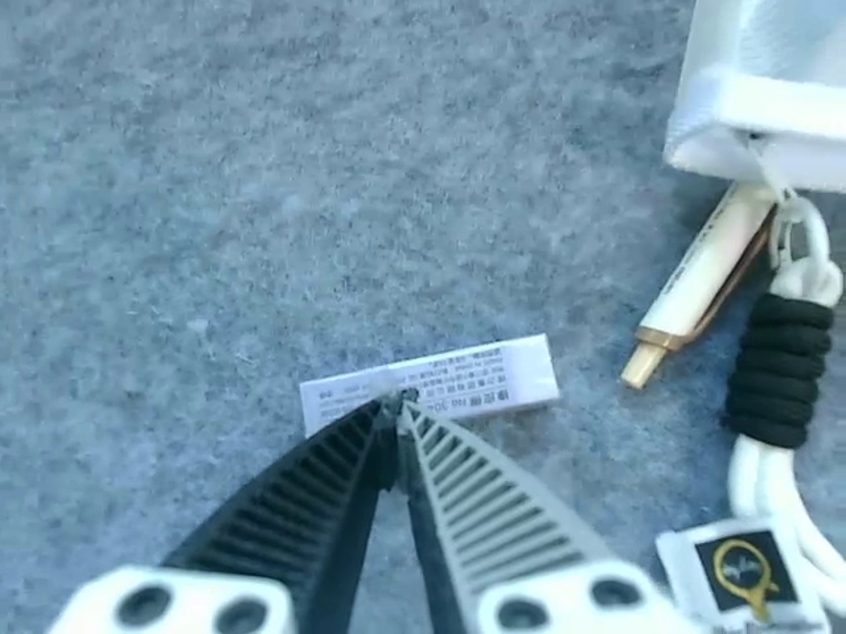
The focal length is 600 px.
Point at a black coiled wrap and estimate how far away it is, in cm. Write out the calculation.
Position in the image: (773, 392)
Edges: (759, 440), (797, 300)
Apparent span = √((797 − 759)² + (440 − 300)²) = 145 px
True span ≈ 3.1 cm
Distance = focal length × true span ÷ apparent span = 600 × 3.1 ÷ 145 = 12.8 cm
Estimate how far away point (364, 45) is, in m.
0.17
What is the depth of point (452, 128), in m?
0.17
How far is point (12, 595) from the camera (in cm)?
16.0
